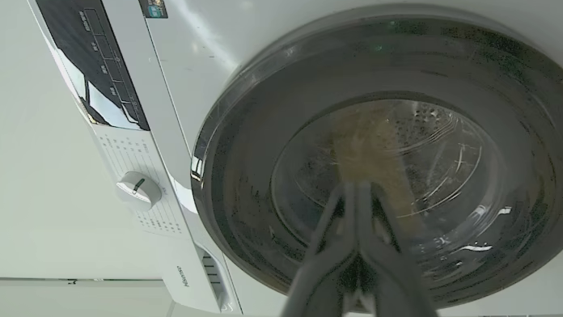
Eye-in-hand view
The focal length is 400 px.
**Tell me if the spot at pixel (155,98) is nearer to the camera than 20 centimetres.**
no

**Distance of the spot at pixel (196,158) from the lens? Measure in centimetres. Digits only.**
46.4

**Who is nearer to the camera, the spot at pixel (40,305) or the spot at pixel (403,204)?**
spot at pixel (403,204)

**Looking at this photo, what's the depth of the spot at pixel (267,145)? Measure in centimetres. Digits only.**
46.1

**Depth estimate for the spot at pixel (17,174), please. Measure in centimetres. Digits only.**
151.7

